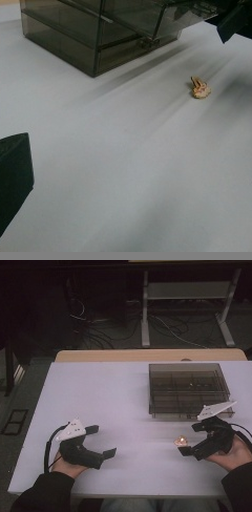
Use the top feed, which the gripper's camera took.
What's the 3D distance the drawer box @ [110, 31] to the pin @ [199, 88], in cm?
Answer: About 12.9 centimetres.
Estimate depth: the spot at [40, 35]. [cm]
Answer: About 29.1 centimetres.
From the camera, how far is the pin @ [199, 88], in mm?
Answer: About 287 millimetres.
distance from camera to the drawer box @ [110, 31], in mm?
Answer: About 250 millimetres.
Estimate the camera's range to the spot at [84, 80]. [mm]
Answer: About 264 millimetres.
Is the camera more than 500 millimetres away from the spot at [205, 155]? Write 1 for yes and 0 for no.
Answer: 0
